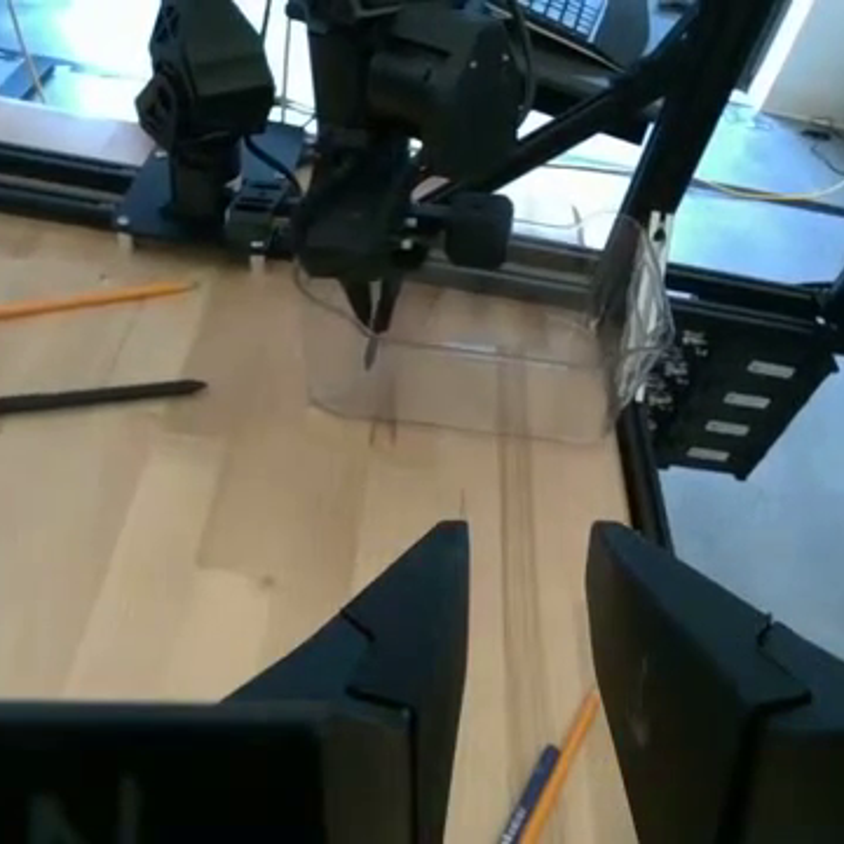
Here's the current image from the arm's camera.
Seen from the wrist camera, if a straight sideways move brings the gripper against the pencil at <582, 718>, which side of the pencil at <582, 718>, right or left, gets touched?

left

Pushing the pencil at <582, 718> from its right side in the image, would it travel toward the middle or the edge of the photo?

the middle

